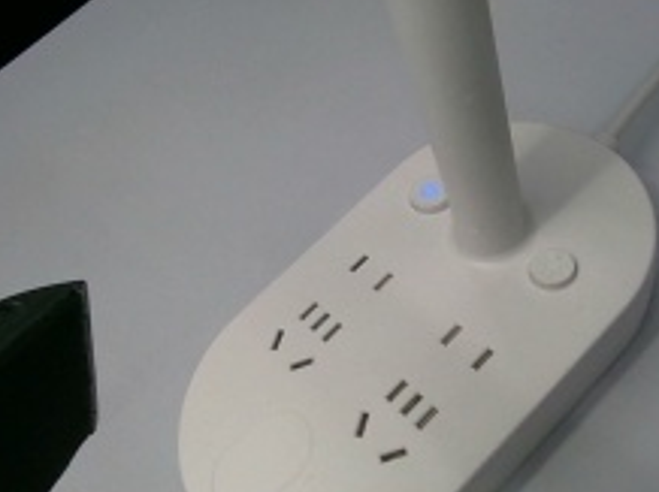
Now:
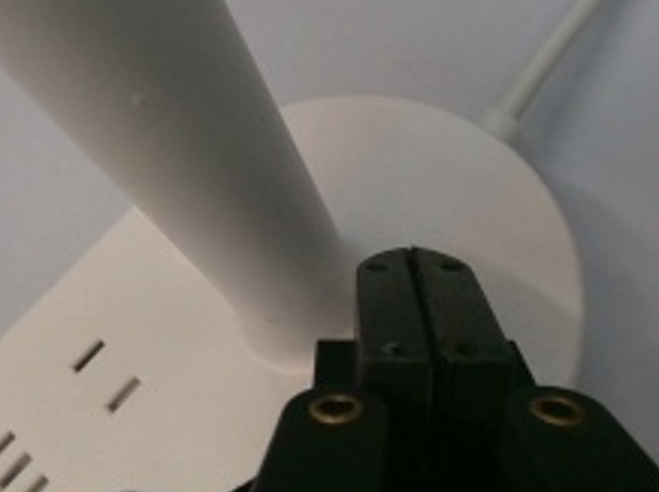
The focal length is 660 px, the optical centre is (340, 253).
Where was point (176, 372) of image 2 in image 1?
[415, 270]
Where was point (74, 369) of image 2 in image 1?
[351, 270]
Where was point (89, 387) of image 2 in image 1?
[362, 279]
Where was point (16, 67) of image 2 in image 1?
[425, 89]
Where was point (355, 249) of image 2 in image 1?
[527, 205]
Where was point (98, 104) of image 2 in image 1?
[451, 104]
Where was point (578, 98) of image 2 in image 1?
out of view
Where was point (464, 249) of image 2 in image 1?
[586, 205]
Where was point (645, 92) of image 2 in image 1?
out of view
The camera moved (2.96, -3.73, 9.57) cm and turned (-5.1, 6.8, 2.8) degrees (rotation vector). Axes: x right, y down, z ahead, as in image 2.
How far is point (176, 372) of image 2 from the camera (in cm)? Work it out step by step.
Match in image 1: (415, 270)
Lens distortion: small
Corrected for the turn = (415, 270) rotated by (5.1, -6.8, -2.8) degrees = (336, 209)
Disparity in y = 209 − 372 = -163 px
Pixels from centre = 209 − 253 = -44 px
Depth = (focal length × move down − pixels from centre × move ahead) ÷ disparity = (660 × (-3.73) − (-44) × 9.57) ÷ (-163) = (-2461.8 − (-421.08)) ÷ (-163) = -2040.72 ÷ (-163) = 12.5 cm
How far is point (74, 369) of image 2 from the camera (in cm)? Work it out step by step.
Match in image 1: (351, 270)
Lens distortion: small
Corrected for the turn = (351, 270) rotated by (5.1, -6.8, -2.8) degrees = (272, 212)
Disparity in x = 272 − 74 = 198 px
Pixels from centre = 272 − 340 = -68 px
Depth = (focal length × move right − pixels from centre × move ahead) ÷ disparity = (660 × 2.96 − (-68) × 9.57) ÷ 198 = (1953.6 − (-650.76)) ÷ 198 = 2604.36 ÷ 198 = 13.2 cm
